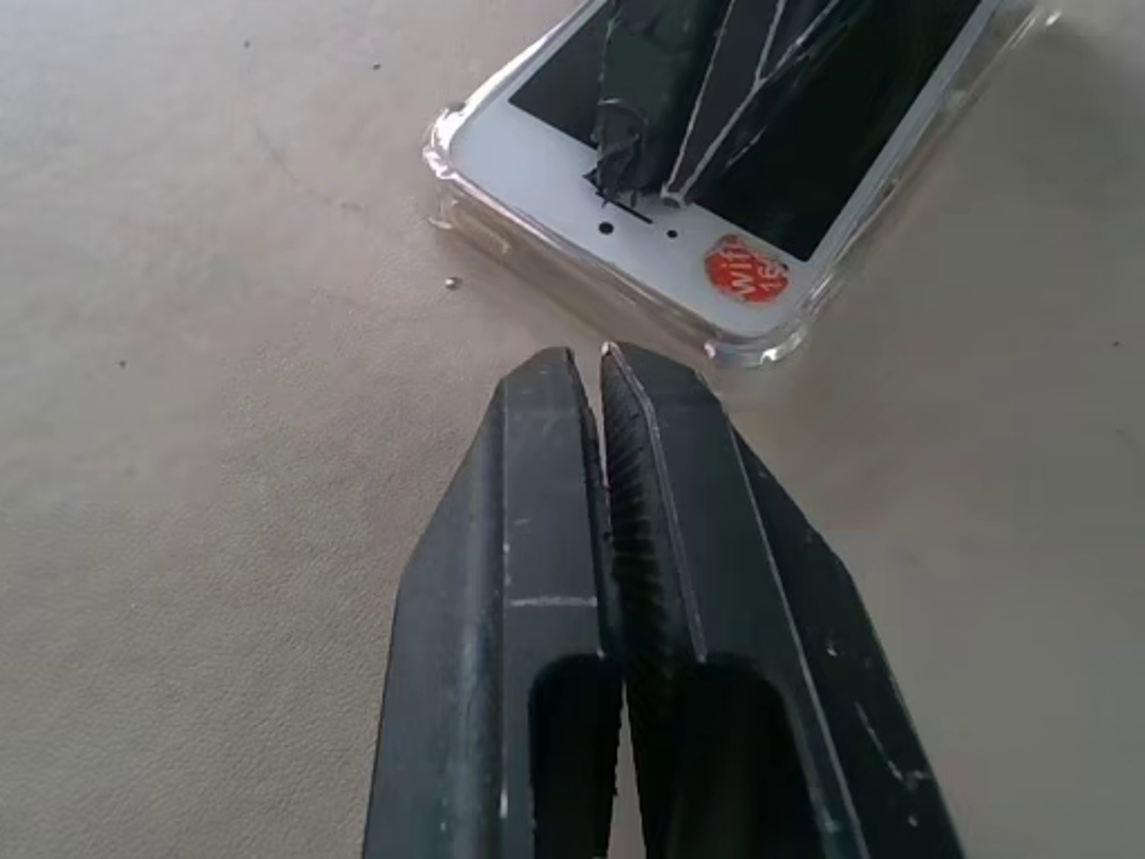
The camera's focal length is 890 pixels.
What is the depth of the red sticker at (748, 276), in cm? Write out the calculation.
True size ~ 1.1 cm
Opposite edges: (706, 251), (779, 295)
Size in pixels = sqrt((779 - 706)**2 + (295 - 251)**2) = 85 px
Depth = focal length * true size / size in pixels = 890 * 1.1 / 85 = 11.5 cm
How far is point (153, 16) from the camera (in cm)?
15.4
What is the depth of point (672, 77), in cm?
11.3
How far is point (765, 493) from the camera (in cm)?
6.9
